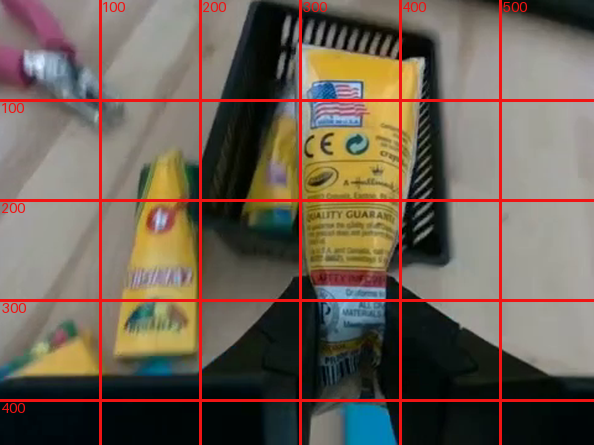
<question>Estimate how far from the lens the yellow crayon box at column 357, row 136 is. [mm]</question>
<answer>95</answer>
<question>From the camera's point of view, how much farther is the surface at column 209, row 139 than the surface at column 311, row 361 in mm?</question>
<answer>105</answer>
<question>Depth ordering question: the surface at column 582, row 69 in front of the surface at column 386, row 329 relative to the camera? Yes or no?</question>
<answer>no</answer>
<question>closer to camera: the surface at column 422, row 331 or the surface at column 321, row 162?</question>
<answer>surface at column 422, row 331</answer>
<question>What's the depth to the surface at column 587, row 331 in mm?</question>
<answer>218</answer>
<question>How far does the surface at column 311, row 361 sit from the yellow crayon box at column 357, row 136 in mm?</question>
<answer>52</answer>
